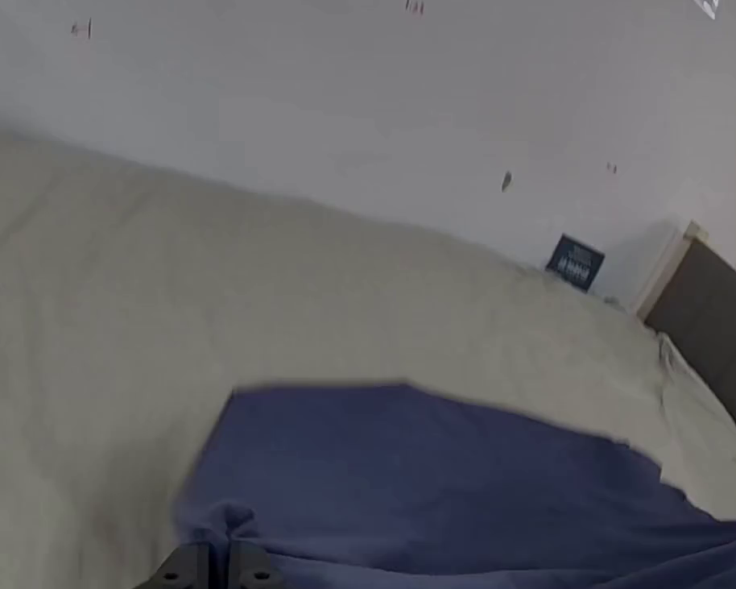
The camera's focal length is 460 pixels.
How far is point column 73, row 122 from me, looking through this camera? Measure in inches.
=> approximately 32 in
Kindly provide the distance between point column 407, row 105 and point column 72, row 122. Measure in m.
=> approximately 0.72 m
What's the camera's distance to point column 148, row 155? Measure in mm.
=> approximately 886 mm
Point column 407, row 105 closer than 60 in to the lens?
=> yes
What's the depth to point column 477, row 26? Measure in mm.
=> approximately 872 mm
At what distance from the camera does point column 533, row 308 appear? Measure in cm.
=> approximately 89 cm
